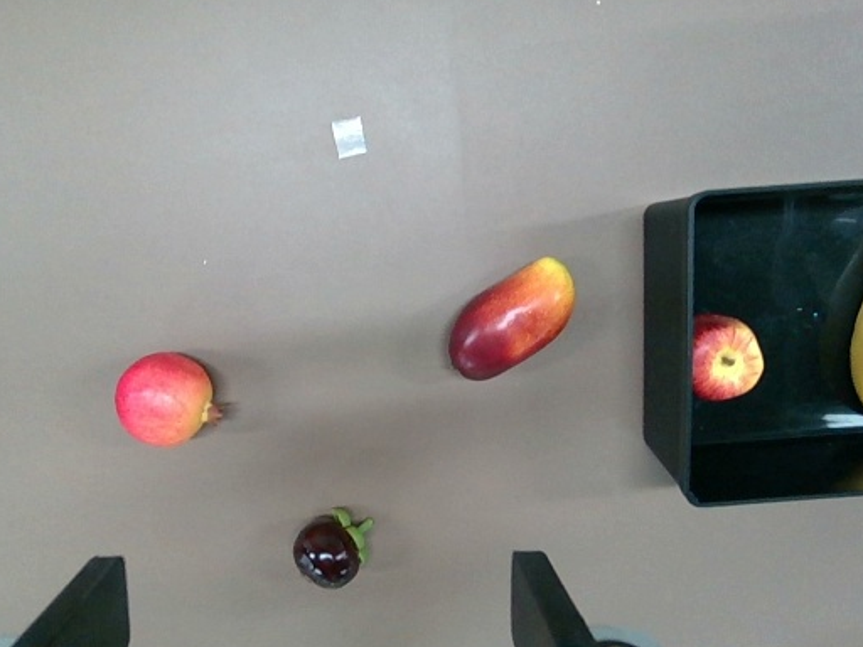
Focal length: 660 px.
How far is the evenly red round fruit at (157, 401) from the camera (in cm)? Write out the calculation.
Real size ≈ 7.7 cm
Endpoints: (118, 417), (209, 381)
Size in pixels = √((209 - 118)² + (417 - 381)²) = 98 px
Depth = focal length · real size / size in pixels = 660 · 7.7 / 98 = 51.9 cm
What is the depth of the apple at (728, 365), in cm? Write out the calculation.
Real size ≈ 6.7 cm
Endpoints: (728, 315), (728, 398)
Size in pixels = 398 - 315 = 83 px
Depth = focal length · real size / size in pixels = 660 · 6.7 / 83 = 53.3 cm
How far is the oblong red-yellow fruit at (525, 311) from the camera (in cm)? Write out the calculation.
Real size ≈ 11.4 cm
Endpoints: (450, 357), (571, 285)
Size in pixels = √((571 - 450)² + (357 - 285)²) = 141 px
Depth = focal length · real size / size in pixels = 660 · 11.4 / 141 = 53.4 cm
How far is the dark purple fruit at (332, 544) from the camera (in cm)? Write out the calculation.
Real size ≈ 6.5 cm
Endpoints: (314, 582), (348, 513)
Size in pixels = √((348 - 314)² + (582 - 513)²) = 77 px
Depth = focal length · real size / size in pixels = 660 · 6.5 / 77 = 55.7 cm
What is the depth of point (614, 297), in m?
0.569
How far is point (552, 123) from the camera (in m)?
0.542
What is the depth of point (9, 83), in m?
0.538
